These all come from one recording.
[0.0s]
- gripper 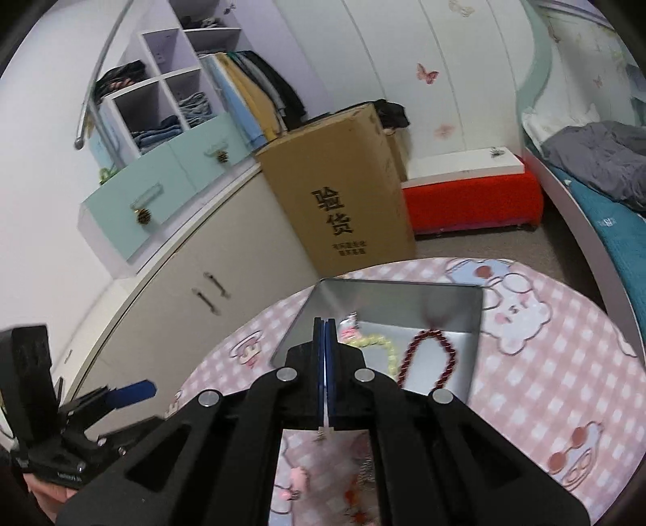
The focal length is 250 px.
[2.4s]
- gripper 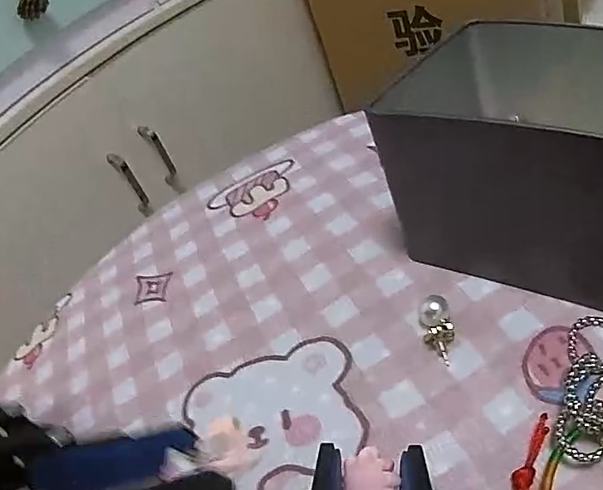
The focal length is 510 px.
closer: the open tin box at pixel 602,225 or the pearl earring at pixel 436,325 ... open tin box
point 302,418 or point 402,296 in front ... point 302,418
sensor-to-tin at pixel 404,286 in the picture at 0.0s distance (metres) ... 0.180
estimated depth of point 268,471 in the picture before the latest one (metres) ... 0.042
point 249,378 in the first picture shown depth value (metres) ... 0.254
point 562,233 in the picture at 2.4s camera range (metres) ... 0.142
